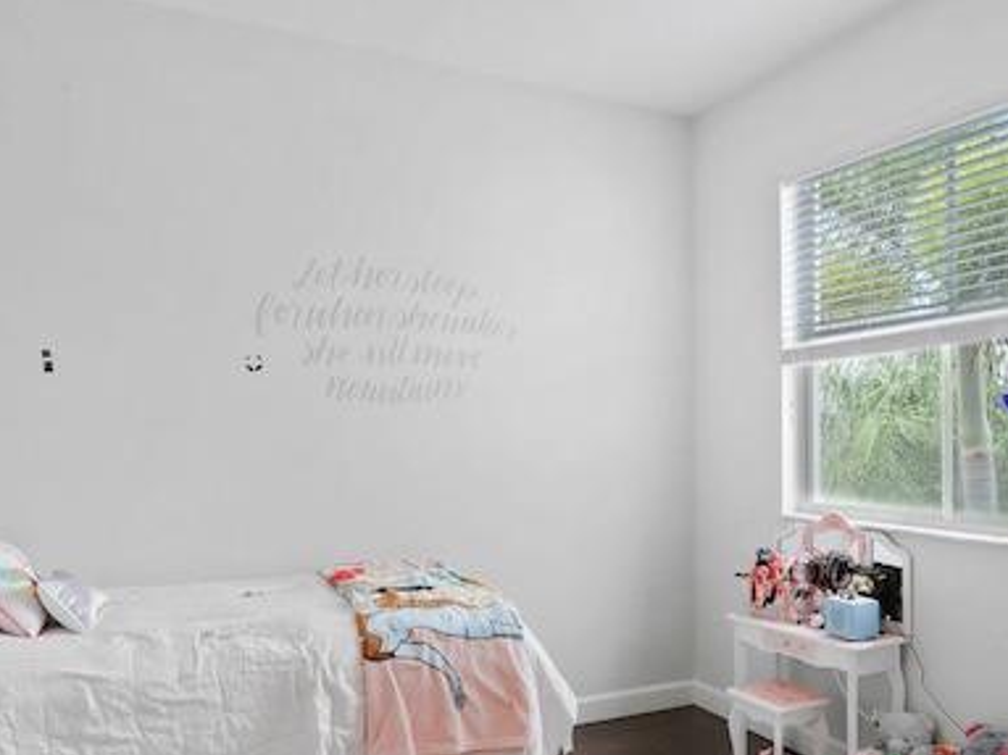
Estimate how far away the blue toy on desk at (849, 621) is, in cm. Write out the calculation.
Opposite edges: (823, 618), (881, 618)
True span ≈ 19.3 cm
Span in pixels = 881 − 823 = 58 px
Focal length ≈ 830 px
Distance from the camera = focal length × true span ÷ span in pixels = 830 × 19.3 ÷ 58 = 276.2 cm
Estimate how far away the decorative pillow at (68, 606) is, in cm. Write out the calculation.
Opposite edges: (35, 582), (102, 617)
True span ≈ 20.1 cm
Span in pixels = √((102 − 35)² + (617 − 582)²) = 76 px
Distance from the camera = focal length × true span ÷ span in pixels = 830 × 20.1 ÷ 76 = 219.5 cm
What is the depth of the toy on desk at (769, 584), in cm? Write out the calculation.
Opposite edges: (767, 548), (762, 611)
True span ≈ 23.9 cm
Span in pixels = √((767 − 762)² + (611 − 548)²) = 63 px
Distance from the camera = focal length × true span ÷ span in pixels = 830 × 23.9 ÷ 63 = 314.9 cm
